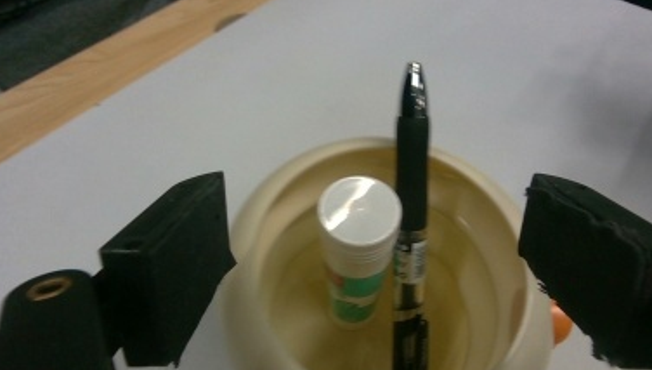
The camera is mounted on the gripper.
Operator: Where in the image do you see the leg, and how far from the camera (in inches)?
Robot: no leg visible
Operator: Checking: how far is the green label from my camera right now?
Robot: 5.2 in
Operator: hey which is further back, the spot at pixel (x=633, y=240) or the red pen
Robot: no red pen in view
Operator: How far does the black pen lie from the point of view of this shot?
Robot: 4.8 in
